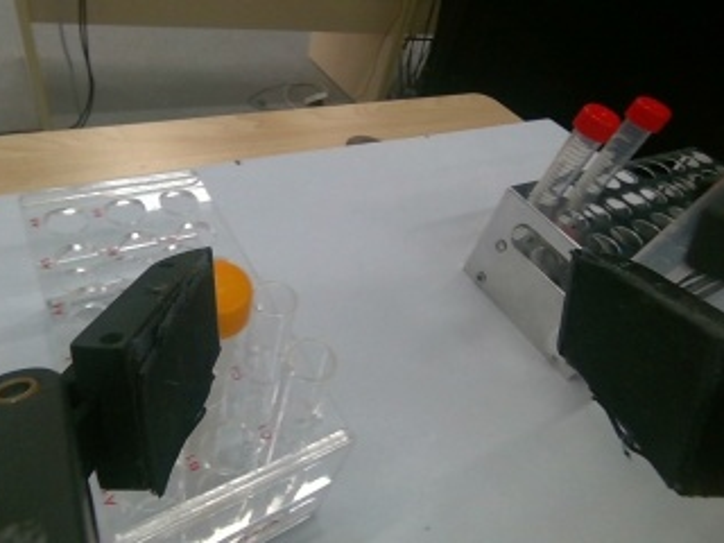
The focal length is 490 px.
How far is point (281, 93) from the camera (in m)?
1.998
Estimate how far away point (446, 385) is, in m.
0.277
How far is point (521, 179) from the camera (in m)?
0.466
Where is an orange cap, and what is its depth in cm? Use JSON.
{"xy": [234, 286], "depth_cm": 13.4}
